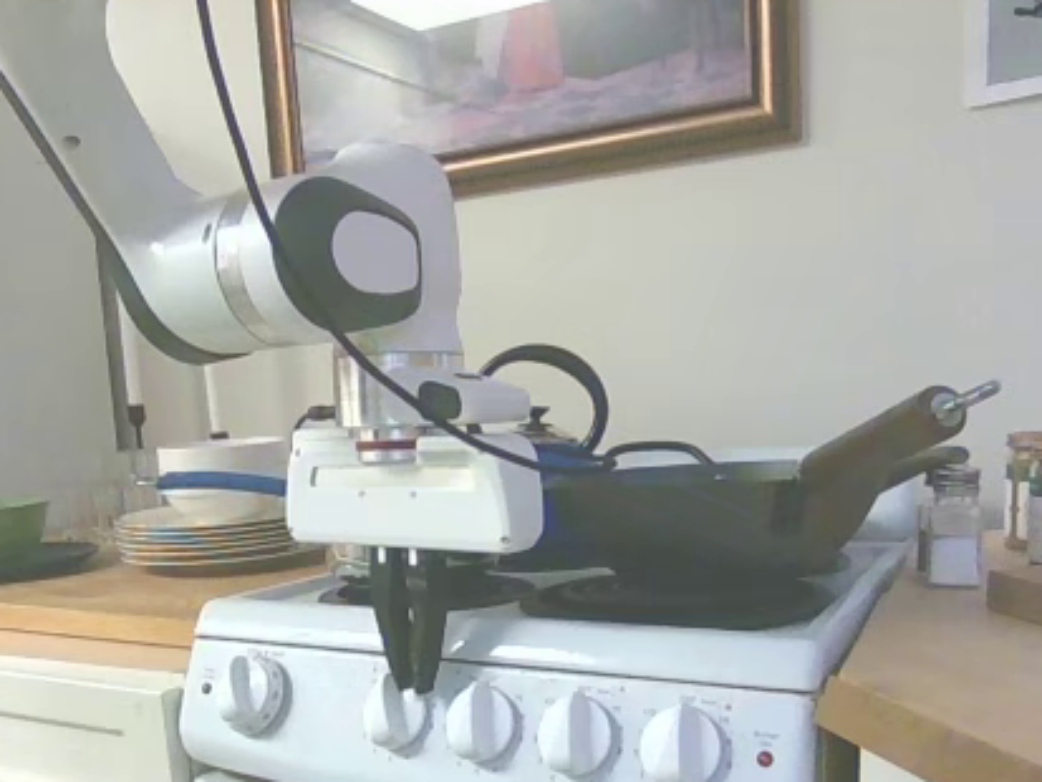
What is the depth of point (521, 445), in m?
0.615
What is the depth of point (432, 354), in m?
0.625
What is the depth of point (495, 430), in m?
0.609
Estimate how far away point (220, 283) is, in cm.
55.6
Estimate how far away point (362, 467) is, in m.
0.669
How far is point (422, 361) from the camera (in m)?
0.622
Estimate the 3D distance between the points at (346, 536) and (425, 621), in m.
0.081
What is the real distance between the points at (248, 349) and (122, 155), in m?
0.126
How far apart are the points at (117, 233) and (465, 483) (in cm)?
24.9
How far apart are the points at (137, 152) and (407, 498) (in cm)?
25.6
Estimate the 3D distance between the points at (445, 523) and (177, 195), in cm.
25.5
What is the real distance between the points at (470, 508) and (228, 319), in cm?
17.9
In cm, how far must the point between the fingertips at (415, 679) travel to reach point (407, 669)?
1.5
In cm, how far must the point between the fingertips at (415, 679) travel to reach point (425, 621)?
4.6
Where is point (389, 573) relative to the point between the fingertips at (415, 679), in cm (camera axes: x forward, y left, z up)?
-1.1, 1.6, 7.2
